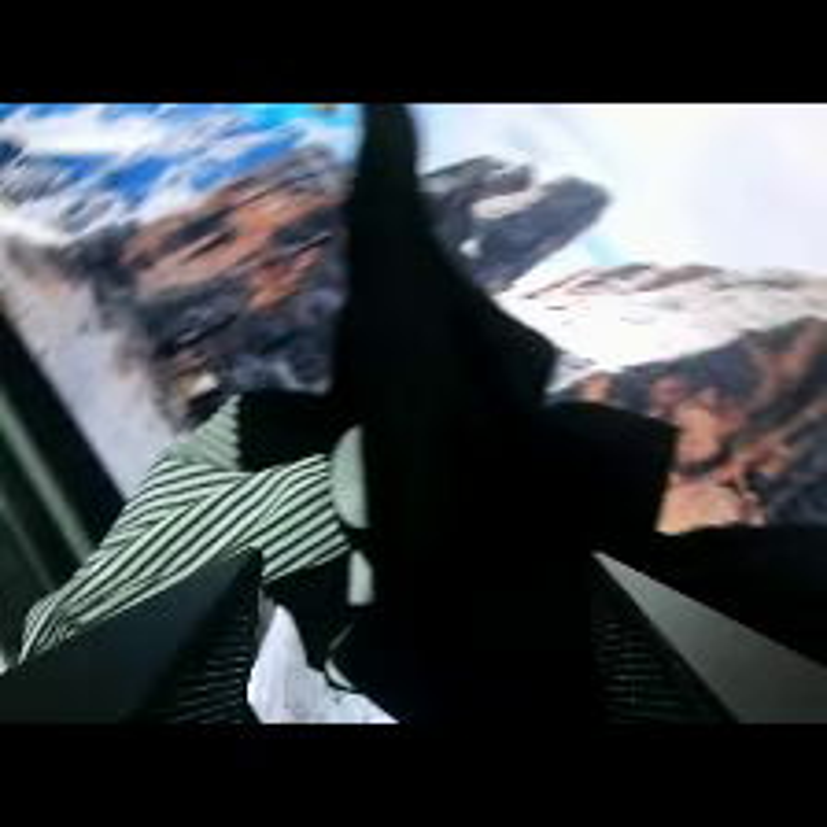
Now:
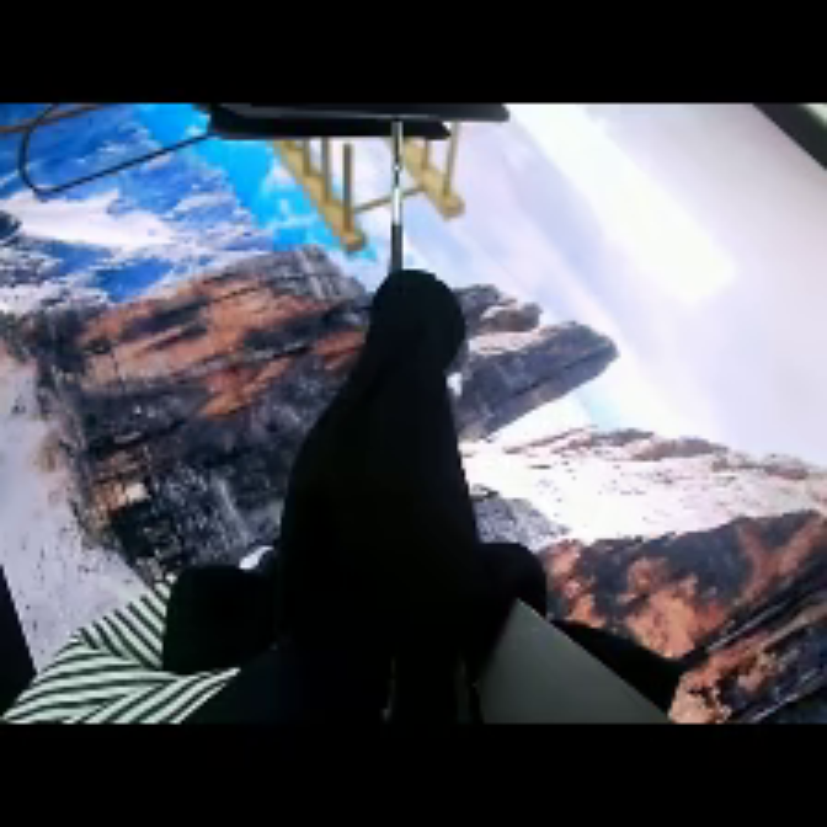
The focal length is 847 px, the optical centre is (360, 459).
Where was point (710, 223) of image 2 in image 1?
out of view
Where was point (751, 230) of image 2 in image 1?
out of view
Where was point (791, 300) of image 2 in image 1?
out of view
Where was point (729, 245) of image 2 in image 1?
out of view
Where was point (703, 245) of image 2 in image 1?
out of view
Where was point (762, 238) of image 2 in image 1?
out of view
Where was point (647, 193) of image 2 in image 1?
out of view
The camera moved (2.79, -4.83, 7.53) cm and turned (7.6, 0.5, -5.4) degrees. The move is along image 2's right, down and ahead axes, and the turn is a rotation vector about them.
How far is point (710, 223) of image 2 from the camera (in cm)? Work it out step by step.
Match in image 1: out of view, so can't triangulate
Depth by eye ≈ 74.1 cm
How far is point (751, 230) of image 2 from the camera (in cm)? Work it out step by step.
Match in image 1: out of view, so can't triangulate
Depth by eye ≈ 73.6 cm
